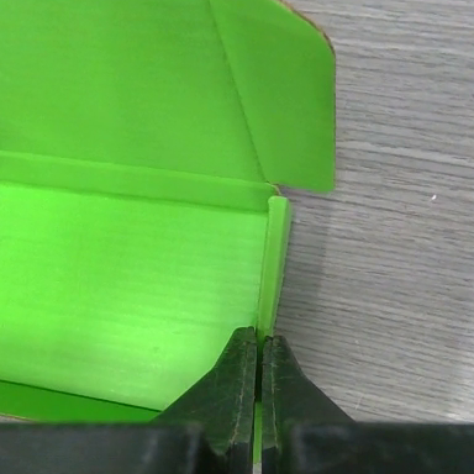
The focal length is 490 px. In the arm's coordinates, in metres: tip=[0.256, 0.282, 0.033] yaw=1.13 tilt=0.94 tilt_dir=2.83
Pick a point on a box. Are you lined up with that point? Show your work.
Box: pixel (114, 133)
Where the gripper would land if lowered straight down: (268, 342)
Offset right in the image ≈ -0.032 m
Offset up in the image ≈ 0.057 m
Image right, in the arm's axes = (cos(yaw), sin(yaw)) = (cos(1.13), sin(1.13)) = (0.427, 0.904)
Image up, in the arm's axes = (-sin(yaw), cos(yaw)) = (-0.904, 0.427)
Move = offset right × image right + offset up × image up = -0.032 × (0.427, 0.904) + 0.057 × (-0.904, 0.427) = (-0.065, -0.005) m
New position = tip + move = (0.256, 0.282) + (-0.065, -0.005) = (0.191, 0.277) m
Length of the move = √((-0.065)² + (-0.005)²) = 0.065 m
Lined up (within 0.02 m)? 0.065 ≥ 0.02, so no
